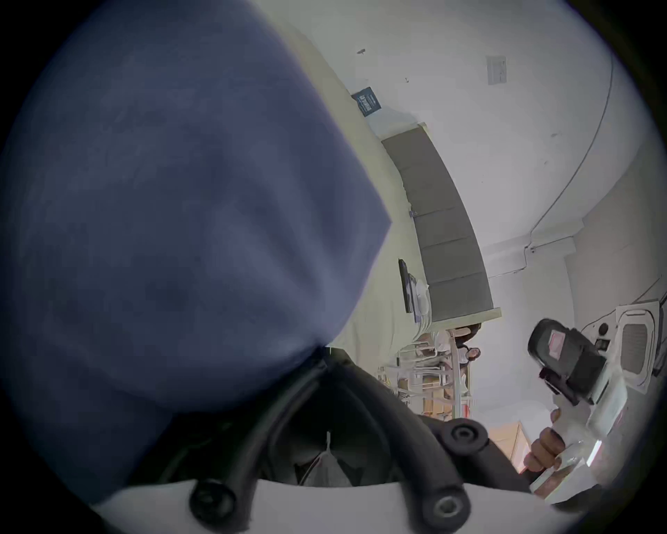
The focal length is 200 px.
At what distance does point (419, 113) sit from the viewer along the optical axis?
932mm

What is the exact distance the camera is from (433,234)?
80.6cm

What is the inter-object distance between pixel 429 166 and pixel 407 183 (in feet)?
0.565

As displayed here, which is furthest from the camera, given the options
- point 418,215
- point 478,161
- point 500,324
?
point 500,324

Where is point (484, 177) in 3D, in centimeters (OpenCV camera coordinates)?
(154.1, -92.4, 149.0)

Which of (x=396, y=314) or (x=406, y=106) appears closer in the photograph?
(x=396, y=314)

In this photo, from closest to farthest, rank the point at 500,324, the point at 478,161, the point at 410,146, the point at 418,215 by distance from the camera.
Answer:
the point at 418,215, the point at 410,146, the point at 478,161, the point at 500,324

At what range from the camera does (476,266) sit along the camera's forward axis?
0.696 metres

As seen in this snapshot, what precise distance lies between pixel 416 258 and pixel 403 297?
0.293m

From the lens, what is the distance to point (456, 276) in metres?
0.728

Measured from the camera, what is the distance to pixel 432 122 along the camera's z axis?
3.248ft

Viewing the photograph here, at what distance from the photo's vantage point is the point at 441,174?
33.35 inches

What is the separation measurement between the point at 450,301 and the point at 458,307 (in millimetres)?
41

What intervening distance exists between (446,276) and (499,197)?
2132mm

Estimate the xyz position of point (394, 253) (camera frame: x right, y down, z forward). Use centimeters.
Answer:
(15.6, -3.5, 48.9)

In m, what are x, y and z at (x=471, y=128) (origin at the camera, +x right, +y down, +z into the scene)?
(1.018, -1.031, 0.977)

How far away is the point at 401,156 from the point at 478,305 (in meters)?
0.881

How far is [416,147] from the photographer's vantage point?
3.113 feet

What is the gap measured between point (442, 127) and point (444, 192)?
68.9cm

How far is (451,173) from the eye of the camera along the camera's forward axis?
149.0 centimetres

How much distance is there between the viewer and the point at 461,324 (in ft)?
2.246

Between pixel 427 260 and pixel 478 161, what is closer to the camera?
pixel 427 260

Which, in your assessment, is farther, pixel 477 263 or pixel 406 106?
pixel 406 106
